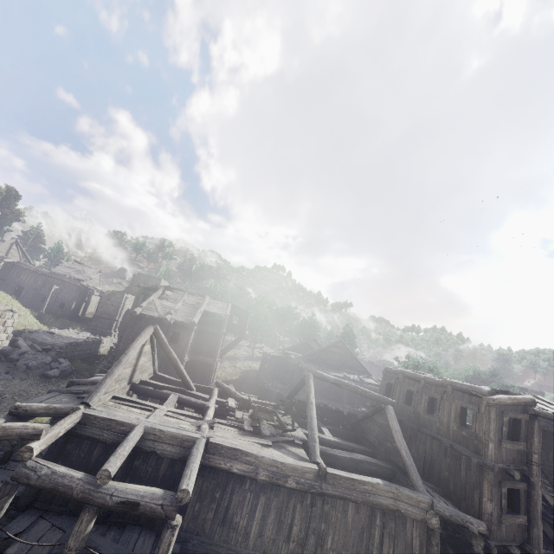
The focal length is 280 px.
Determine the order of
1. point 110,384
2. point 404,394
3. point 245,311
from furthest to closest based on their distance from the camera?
point 245,311, point 404,394, point 110,384

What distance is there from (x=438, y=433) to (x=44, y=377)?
26934 millimetres

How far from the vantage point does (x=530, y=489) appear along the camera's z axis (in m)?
12.0

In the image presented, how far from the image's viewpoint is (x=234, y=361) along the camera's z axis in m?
41.8

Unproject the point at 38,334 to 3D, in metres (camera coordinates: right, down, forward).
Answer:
(-21.98, 5.31, 25.53)

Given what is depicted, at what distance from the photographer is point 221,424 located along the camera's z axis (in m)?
12.7

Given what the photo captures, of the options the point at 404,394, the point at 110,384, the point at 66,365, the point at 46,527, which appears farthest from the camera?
the point at 66,365

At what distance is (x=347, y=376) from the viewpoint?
27.6 m

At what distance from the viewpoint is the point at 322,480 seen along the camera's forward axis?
34.7 feet

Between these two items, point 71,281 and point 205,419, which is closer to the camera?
point 205,419

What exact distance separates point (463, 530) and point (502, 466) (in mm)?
3110

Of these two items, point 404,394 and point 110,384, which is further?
point 404,394

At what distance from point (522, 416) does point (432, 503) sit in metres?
5.98

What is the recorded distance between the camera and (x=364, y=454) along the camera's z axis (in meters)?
15.0

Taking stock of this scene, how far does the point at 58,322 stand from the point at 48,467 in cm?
3829

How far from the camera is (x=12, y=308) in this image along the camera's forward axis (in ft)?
54.8

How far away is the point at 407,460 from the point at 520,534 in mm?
5055

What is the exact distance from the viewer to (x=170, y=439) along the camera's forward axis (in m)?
10.1

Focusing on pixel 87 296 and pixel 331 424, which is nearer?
pixel 331 424

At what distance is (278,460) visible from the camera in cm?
1047

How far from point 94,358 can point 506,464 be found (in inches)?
1342

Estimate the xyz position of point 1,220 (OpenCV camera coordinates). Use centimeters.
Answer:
(-5173, -1064, 5197)

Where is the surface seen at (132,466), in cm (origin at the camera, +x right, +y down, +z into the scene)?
(-510, 666, 975)
